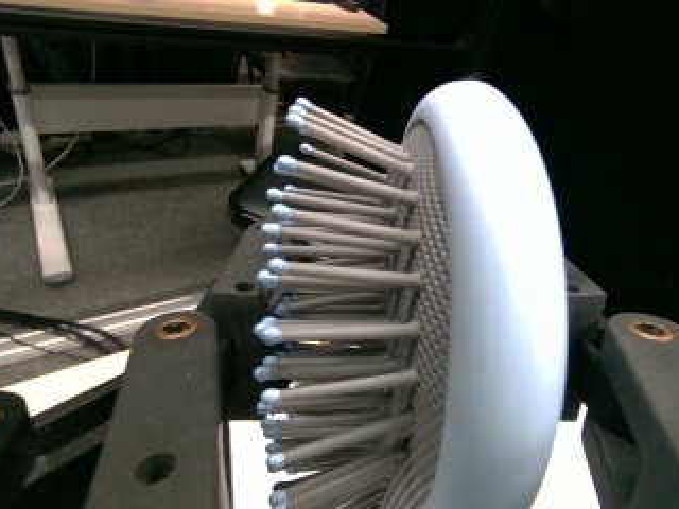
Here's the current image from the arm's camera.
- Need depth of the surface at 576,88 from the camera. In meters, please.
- The surface at 576,88 lies at roughly 1.02 metres from the camera.
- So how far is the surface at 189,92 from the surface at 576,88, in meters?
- Between the surface at 189,92 and the surface at 576,88, the distance is 1.16 metres.
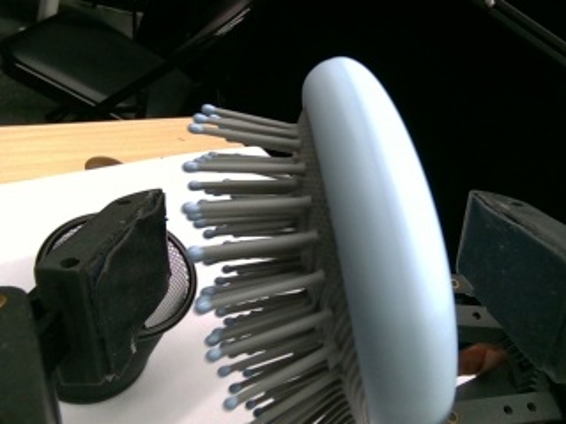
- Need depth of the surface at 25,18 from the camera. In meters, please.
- The surface at 25,18 lies at roughly 1.67 metres from the camera.
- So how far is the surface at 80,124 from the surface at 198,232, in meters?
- Between the surface at 80,124 and the surface at 198,232, the distance is 0.21 metres.
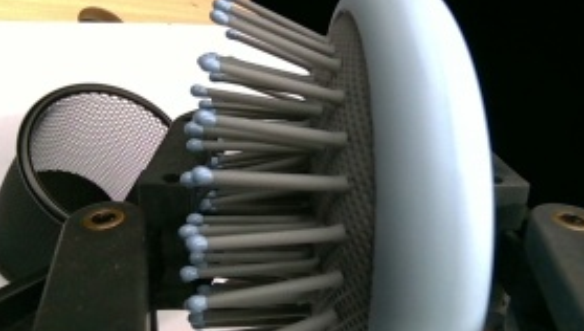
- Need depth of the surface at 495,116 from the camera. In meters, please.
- The surface at 495,116 lies at roughly 1.04 metres from the camera.
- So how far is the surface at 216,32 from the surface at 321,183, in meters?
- Between the surface at 216,32 and the surface at 321,183, the distance is 0.46 metres.
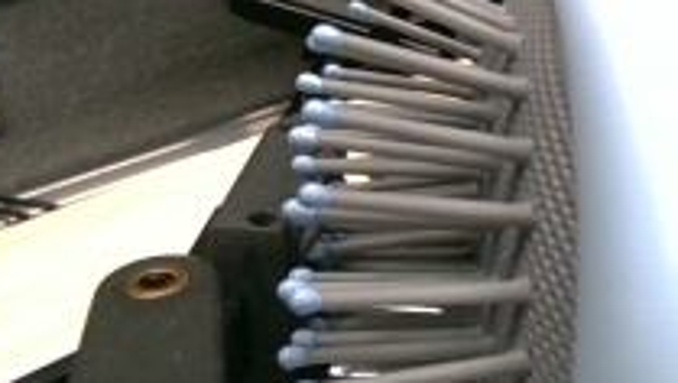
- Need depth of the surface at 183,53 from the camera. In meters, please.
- The surface at 183,53 lies at roughly 1.50 metres from the camera.
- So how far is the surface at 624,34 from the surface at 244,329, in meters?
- Between the surface at 624,34 and the surface at 244,329, the distance is 0.06 metres.
